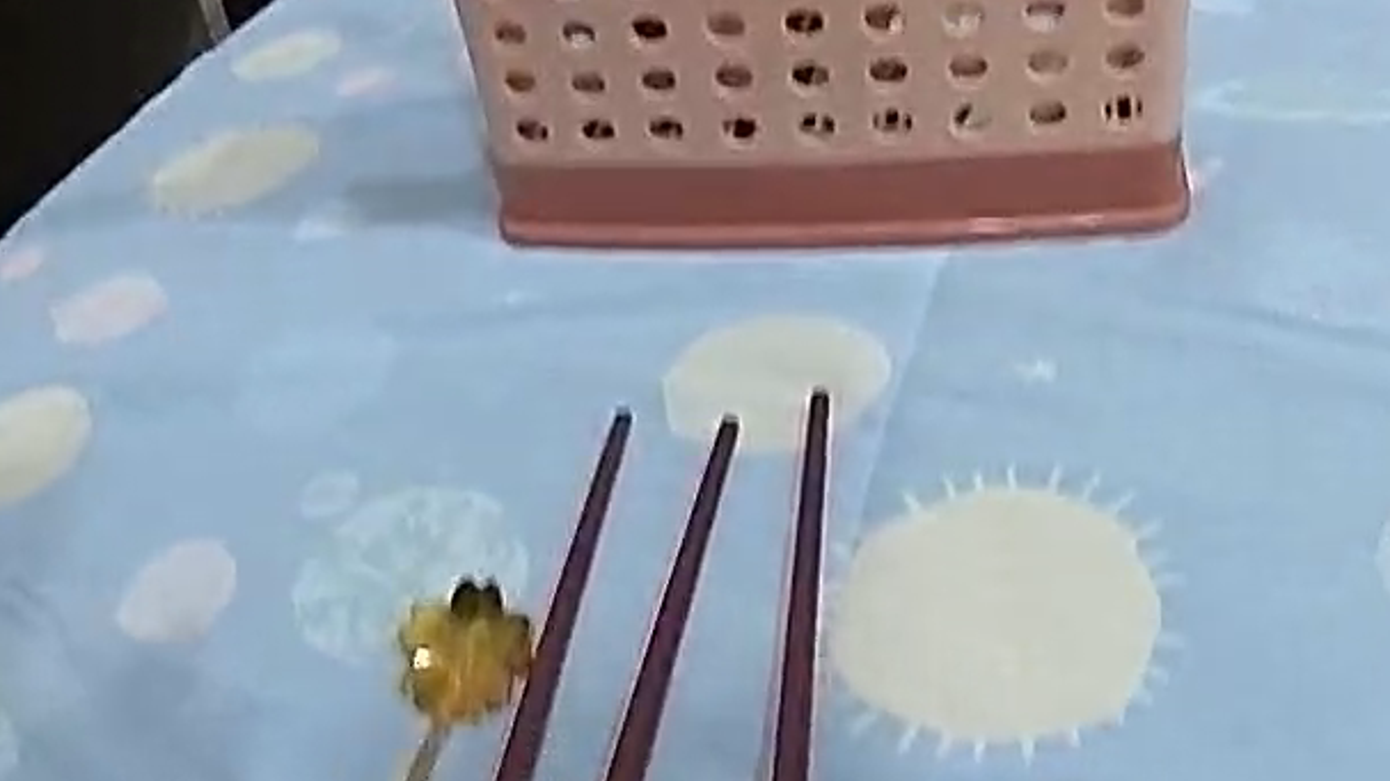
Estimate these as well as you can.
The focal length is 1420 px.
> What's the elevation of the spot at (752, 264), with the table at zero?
0.000 m
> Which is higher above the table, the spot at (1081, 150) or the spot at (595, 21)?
the spot at (595, 21)
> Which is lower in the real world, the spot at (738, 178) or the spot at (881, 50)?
the spot at (738, 178)
